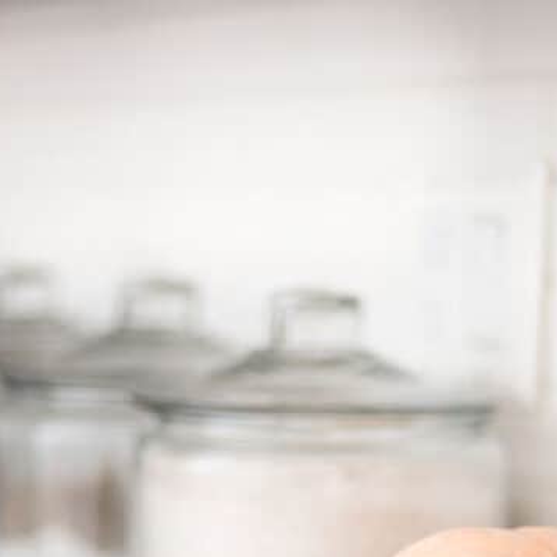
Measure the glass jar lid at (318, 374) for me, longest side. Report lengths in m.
Roughly 0.18 meters.
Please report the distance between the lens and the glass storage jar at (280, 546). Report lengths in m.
Roughly 1.37 meters.
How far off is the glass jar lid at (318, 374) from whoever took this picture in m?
Roughly 1.41 meters.
